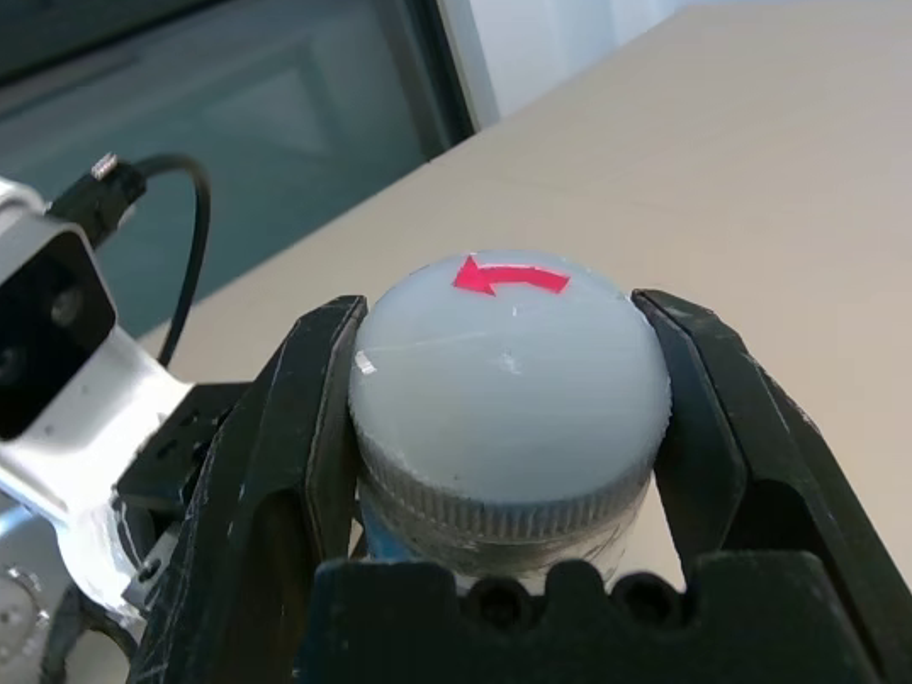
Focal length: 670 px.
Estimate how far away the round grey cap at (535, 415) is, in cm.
10.2
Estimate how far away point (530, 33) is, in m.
1.15
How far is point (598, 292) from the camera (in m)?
0.12
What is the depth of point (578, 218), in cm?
66.1
